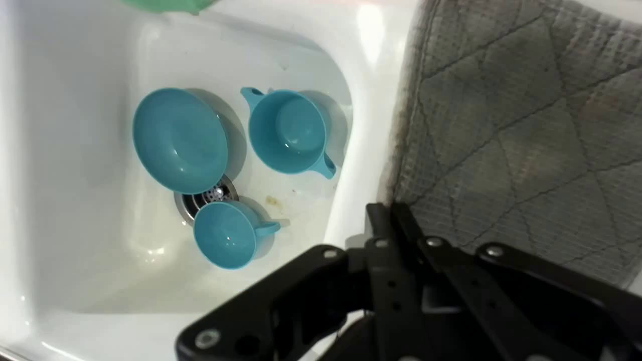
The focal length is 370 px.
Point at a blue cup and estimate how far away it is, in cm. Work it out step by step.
Location: (288, 131)
Edge pixels: (283, 89), (294, 173)
Apparent size = sqrt((294 - 283)^2 + (173 - 89)^2) = 85 px
True size: about 9.7 cm
Distance = focal length * true size / apparent size = 370 * 9.7 / 85 = 42.2 cm
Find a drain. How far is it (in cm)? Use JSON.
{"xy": [190, 202], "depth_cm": 55.5}
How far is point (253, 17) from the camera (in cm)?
26.0
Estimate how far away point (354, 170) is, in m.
0.26
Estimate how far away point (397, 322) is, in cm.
8.2
